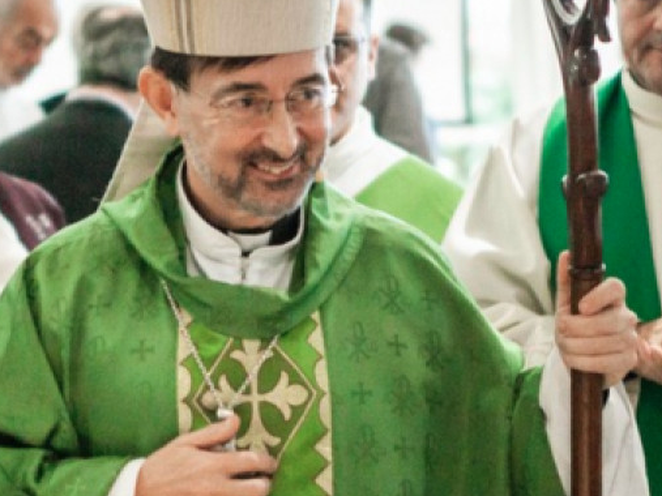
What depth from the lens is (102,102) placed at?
4.82 m

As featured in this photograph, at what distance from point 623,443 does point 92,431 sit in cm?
67

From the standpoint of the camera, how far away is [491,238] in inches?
129

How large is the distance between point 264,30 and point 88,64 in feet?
7.96

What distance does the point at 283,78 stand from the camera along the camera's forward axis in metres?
2.54

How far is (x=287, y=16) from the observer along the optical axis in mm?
2590

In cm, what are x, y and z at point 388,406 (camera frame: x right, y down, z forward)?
(7, 20, 258)

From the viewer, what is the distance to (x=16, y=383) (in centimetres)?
252

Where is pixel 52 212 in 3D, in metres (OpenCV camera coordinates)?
(-0.60, -0.08, 4.39)

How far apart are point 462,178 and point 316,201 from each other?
6.97 metres

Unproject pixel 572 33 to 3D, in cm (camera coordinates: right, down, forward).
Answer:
(28, -25, 241)

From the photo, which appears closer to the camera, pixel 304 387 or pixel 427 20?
pixel 304 387

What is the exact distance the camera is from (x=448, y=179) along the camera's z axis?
3.82 m

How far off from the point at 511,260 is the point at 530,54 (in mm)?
5782

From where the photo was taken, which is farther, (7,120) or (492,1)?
(492,1)

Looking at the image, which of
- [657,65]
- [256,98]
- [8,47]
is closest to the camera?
[256,98]

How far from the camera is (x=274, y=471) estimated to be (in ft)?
8.34

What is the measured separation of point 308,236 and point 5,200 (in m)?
1.76

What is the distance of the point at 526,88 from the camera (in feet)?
29.5

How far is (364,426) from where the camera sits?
2.57 meters

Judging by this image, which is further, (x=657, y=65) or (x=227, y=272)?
(x=657, y=65)

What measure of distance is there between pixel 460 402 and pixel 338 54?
114 centimetres

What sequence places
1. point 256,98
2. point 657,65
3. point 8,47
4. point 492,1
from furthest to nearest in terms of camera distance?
point 492,1 → point 8,47 → point 657,65 → point 256,98
